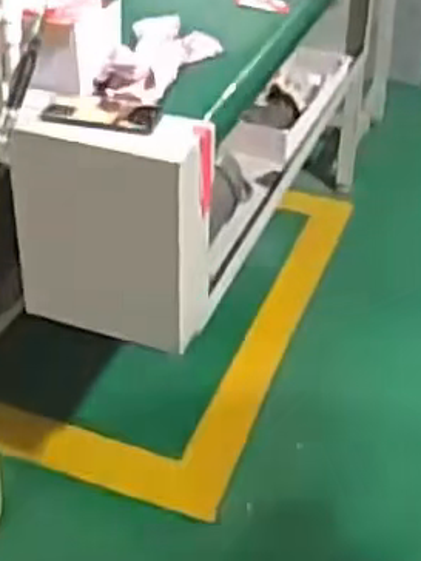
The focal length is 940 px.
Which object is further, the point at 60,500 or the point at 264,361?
the point at 264,361

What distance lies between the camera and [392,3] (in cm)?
259.5

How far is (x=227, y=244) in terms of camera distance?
1.64 m

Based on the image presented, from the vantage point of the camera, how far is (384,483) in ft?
5.53

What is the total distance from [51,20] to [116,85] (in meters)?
0.13

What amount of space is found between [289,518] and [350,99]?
1.10 metres

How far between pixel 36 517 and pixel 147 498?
0.20 meters

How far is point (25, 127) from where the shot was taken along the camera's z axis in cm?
126.1

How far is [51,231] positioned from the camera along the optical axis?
134.3 cm

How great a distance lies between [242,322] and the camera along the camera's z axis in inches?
81.24

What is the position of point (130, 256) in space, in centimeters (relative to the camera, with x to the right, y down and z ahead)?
(-11.1, -3.5, 130.3)

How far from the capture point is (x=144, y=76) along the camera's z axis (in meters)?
1.32

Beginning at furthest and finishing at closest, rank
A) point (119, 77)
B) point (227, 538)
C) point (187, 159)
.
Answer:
point (227, 538) → point (119, 77) → point (187, 159)

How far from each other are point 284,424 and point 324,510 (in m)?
0.20

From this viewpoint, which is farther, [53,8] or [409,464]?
[409,464]

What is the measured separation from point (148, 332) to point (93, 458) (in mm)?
493

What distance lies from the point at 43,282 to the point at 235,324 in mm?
727

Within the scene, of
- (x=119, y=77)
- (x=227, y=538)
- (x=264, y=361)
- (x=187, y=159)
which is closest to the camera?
(x=187, y=159)

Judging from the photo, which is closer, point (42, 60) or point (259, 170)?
point (42, 60)

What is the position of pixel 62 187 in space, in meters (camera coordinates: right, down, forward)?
(-0.205, -0.130, 1.291)

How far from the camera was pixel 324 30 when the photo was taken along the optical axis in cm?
214.2

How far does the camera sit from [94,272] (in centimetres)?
134.7

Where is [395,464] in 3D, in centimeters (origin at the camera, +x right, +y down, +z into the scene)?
(32.8, 32.2, 171.8)
